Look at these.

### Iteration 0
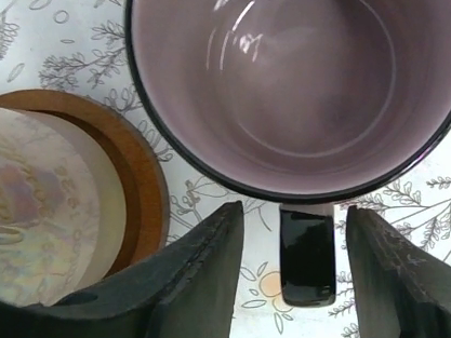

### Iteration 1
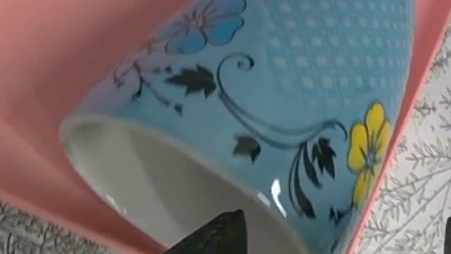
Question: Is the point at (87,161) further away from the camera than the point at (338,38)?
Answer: yes

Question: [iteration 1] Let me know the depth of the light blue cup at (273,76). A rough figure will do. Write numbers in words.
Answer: fourteen centimetres

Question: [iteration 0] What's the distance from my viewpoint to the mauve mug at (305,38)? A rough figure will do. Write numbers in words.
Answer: eighteen centimetres

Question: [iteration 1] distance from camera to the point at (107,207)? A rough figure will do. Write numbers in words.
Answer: nineteen centimetres

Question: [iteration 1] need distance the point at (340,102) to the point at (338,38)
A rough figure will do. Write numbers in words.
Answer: two centimetres

